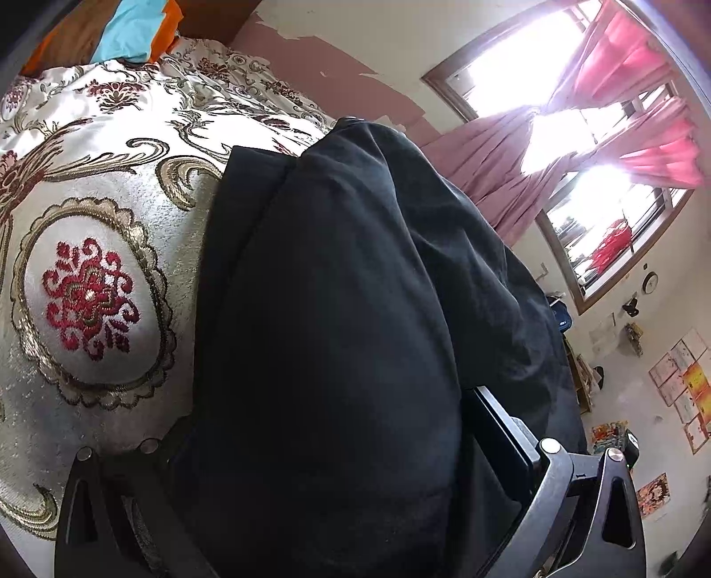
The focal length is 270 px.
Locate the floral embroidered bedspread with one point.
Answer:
[98,222]

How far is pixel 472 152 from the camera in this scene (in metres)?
0.982

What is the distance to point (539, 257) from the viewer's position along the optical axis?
1250mm

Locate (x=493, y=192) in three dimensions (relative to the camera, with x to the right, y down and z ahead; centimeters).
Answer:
(66.8, -55.2, 106.9)

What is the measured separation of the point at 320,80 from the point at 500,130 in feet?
2.785

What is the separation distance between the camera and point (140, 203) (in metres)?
0.071

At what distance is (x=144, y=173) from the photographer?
0.077 m

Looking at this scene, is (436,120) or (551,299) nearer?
(436,120)

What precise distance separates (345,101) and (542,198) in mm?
1054

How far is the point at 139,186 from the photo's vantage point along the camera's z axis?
0.241ft

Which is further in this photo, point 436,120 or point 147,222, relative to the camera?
point 436,120

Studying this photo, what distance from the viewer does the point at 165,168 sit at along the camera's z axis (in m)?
0.088

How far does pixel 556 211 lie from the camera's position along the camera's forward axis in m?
1.132

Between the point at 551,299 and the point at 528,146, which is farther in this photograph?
the point at 551,299

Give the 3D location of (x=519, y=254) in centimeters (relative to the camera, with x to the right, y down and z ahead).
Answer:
(91.3, -30.0, 126.0)

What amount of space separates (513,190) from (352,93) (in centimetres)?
87.5

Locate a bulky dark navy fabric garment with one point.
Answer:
(338,311)

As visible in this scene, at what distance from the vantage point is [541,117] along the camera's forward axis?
864mm

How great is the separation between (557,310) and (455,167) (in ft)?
3.186
